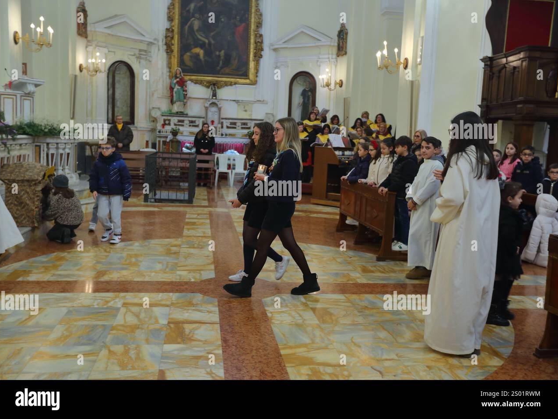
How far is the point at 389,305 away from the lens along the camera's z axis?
5471 mm

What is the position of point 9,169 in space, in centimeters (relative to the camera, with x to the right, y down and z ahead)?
(-359, -53, 772)

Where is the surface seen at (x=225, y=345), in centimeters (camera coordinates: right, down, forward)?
(-40, 101, 431)

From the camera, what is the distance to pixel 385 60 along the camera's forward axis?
46.9 ft

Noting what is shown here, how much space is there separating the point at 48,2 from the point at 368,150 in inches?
456

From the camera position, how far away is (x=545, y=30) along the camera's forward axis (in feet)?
40.4

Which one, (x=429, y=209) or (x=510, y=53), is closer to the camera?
(x=429, y=209)

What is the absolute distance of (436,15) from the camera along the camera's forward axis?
1221 cm

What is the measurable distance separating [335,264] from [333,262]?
10cm

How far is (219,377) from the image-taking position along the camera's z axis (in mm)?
3722

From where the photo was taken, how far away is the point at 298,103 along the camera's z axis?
2163cm

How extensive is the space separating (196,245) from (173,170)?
6717 millimetres

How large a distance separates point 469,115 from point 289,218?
192 cm

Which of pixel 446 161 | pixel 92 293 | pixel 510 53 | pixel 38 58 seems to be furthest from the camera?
pixel 38 58

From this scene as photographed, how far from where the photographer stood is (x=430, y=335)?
14.3 feet

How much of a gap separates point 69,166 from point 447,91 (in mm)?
7955

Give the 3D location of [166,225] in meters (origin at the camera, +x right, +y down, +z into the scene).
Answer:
(-1.79, 0.25, 9.22)

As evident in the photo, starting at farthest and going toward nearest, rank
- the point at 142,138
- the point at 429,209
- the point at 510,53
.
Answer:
the point at 142,138 → the point at 510,53 → the point at 429,209

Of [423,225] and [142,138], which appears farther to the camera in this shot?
[142,138]

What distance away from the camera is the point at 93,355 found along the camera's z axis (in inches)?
156

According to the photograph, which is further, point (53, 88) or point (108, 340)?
point (53, 88)

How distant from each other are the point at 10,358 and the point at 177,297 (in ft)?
5.93

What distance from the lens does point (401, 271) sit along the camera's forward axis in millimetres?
6909
